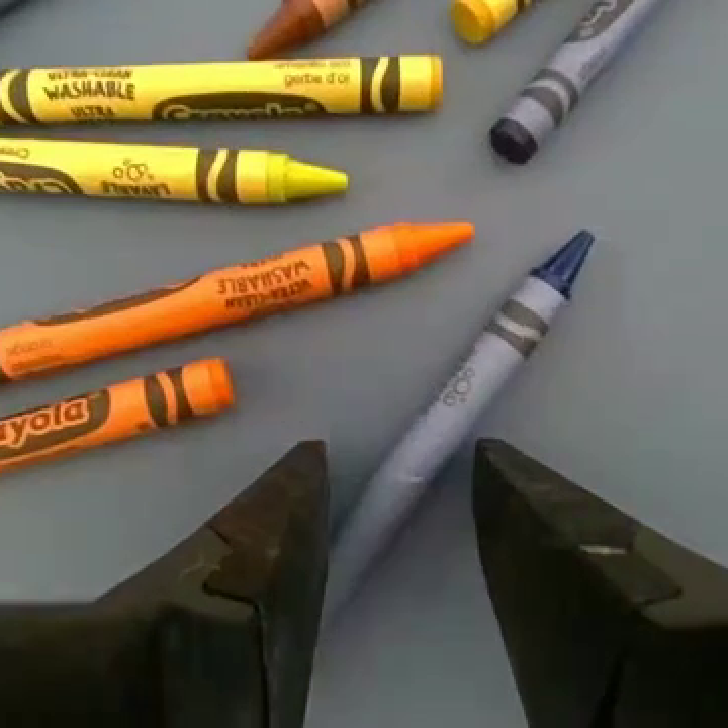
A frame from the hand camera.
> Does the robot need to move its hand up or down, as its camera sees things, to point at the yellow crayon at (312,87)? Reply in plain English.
Nudge it up.
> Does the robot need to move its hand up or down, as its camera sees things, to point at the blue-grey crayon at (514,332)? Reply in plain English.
Nudge it up.
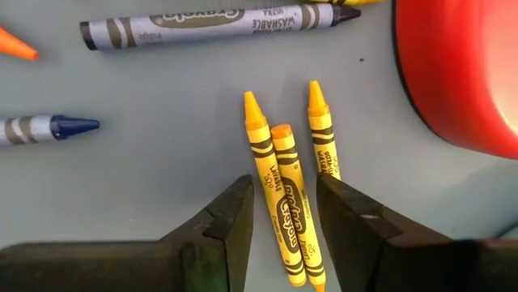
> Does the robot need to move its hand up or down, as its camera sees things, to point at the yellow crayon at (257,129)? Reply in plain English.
Nudge it up.
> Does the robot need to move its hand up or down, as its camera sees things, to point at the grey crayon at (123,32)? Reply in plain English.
Nudge it up.
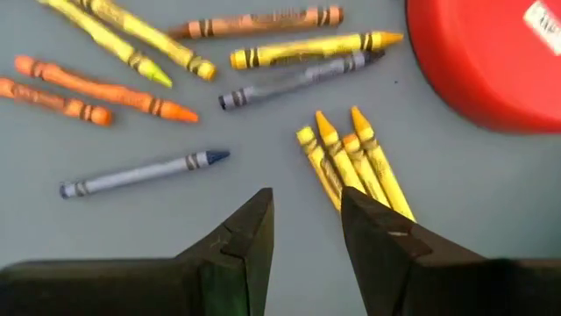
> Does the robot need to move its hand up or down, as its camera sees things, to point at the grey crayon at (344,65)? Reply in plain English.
Nudge it up.
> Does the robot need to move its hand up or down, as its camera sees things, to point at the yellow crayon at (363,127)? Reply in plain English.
Nudge it up.
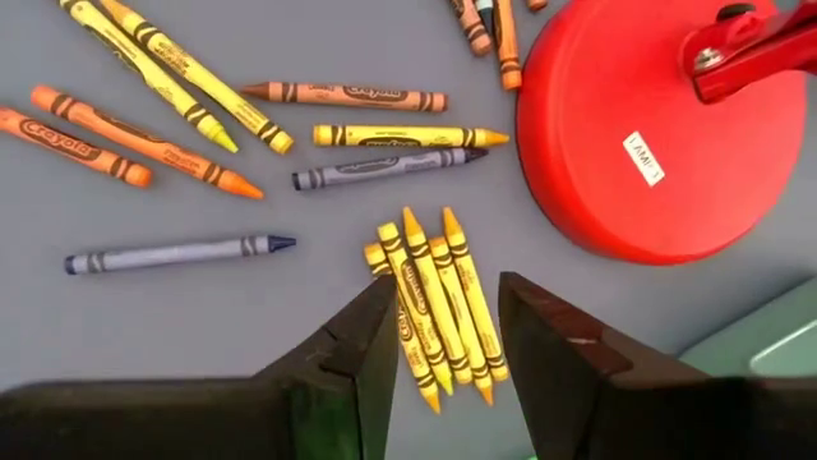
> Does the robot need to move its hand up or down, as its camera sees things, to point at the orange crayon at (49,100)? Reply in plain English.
Nudge it up.
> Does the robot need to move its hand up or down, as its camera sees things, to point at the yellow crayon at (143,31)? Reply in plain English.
Nudge it up.
